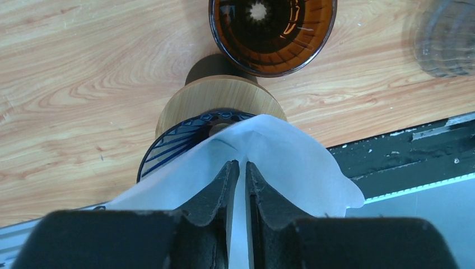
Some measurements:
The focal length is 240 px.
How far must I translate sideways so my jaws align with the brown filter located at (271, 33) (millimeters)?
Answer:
My estimate is 32 millimeters to the right.
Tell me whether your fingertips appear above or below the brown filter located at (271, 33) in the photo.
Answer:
The fingertips appear below the brown filter located at (271, 33) in the photo.
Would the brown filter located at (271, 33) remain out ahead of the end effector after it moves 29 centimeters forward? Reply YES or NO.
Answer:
NO
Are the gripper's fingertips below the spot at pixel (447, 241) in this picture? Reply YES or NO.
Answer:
NO.
